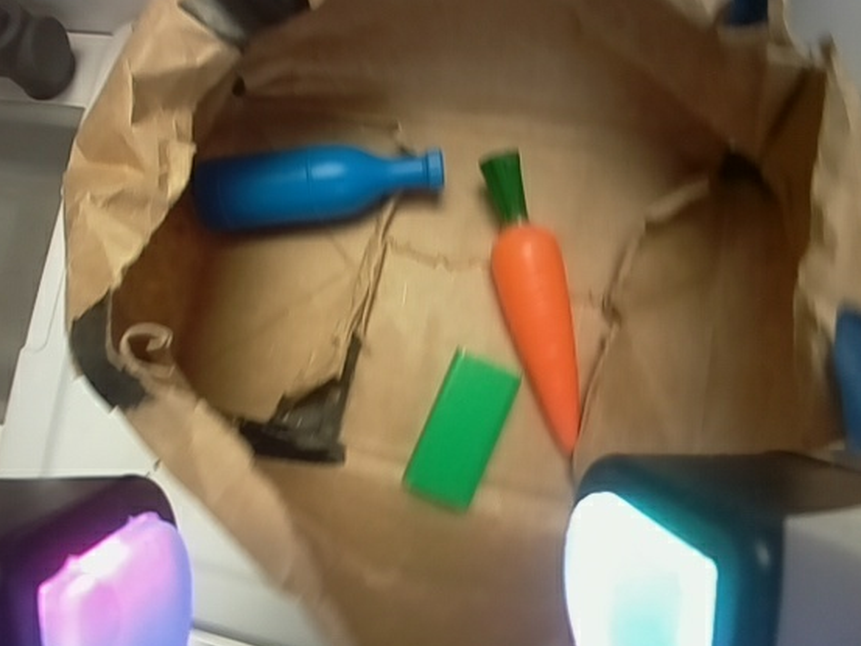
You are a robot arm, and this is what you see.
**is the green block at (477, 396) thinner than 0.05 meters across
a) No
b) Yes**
b) Yes

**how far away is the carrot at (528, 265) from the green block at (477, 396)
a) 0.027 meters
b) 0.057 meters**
b) 0.057 meters

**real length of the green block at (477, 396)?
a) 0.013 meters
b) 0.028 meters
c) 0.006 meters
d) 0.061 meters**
d) 0.061 meters

